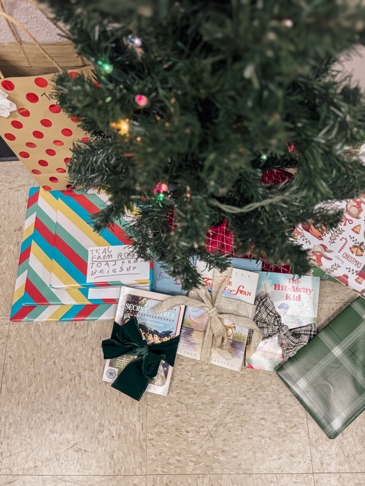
length (the handwritten gift tag note)	5 inches.
the burlap ribbon bow at (215, 312) measured width	7 inches.
the dark green velvet bow at (142, 363)_width	6 inches.
